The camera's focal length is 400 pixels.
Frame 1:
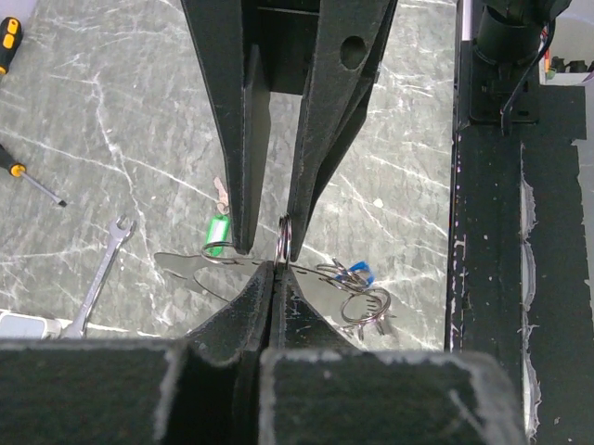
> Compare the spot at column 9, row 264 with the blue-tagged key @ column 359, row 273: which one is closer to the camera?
The blue-tagged key @ column 359, row 273.
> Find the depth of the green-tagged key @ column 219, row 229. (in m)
Around 0.456 m.
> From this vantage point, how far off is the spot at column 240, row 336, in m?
Around 0.083 m.
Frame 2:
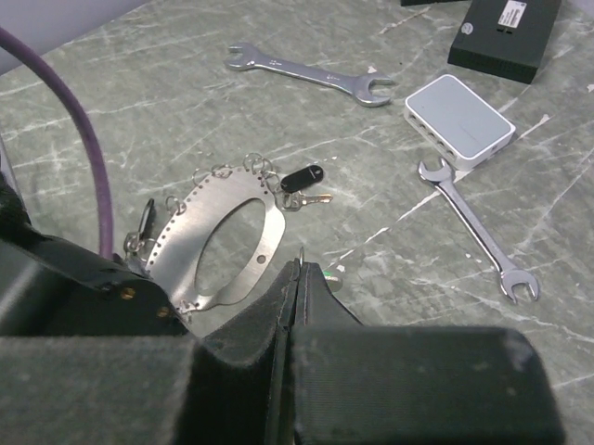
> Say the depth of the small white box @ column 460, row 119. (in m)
Around 0.417 m.
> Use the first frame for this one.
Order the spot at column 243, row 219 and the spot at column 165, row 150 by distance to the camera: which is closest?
The spot at column 243, row 219.
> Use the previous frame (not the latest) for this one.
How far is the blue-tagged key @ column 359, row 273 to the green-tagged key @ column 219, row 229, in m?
Around 0.165 m.
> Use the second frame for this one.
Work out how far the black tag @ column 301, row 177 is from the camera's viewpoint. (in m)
Around 0.435 m.
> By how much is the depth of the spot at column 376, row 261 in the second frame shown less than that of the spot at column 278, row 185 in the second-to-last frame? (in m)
0.079 m.
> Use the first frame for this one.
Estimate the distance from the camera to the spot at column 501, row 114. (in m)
Around 0.426 m.
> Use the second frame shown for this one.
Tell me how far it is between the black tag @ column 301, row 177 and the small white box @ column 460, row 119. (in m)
Around 0.179 m.
